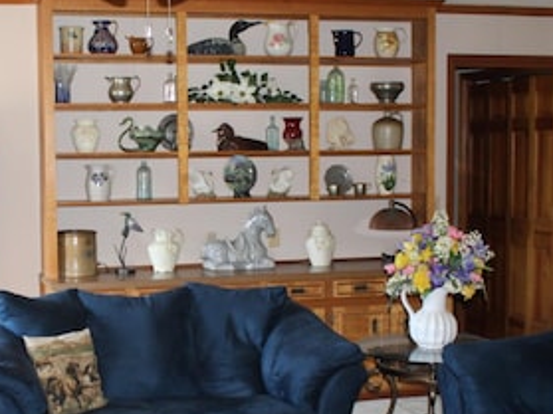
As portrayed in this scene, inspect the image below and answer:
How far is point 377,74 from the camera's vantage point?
6.58 metres

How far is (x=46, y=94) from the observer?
5.44 metres

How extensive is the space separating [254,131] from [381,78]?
963mm

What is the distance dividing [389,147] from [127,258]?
1.84 metres

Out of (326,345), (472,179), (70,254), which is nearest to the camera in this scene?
(326,345)

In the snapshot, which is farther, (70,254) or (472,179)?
(472,179)

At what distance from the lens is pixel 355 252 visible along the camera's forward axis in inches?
258

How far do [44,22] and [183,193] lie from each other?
1.29 meters

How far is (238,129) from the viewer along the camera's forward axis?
6.21m

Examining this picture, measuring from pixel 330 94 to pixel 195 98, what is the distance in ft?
2.91

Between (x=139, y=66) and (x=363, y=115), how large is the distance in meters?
1.56

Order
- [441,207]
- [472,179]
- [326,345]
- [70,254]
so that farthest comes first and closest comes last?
1. [472,179]
2. [441,207]
3. [70,254]
4. [326,345]

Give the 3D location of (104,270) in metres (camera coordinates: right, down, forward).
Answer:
(-1.05, 0.39, 5.76)

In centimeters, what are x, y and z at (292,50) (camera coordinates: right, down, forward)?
(9, -98, 617)

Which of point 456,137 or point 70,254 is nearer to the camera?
point 70,254

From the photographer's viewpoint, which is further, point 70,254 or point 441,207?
point 441,207

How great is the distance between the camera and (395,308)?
5979 mm

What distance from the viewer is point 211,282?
5615 mm

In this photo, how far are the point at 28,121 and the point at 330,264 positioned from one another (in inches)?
81.9

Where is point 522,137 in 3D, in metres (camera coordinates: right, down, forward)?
(1.79, -0.50, 7.44)

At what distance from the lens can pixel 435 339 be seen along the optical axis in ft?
13.8

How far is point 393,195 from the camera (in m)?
6.39

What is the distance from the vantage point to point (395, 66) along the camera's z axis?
6.48m
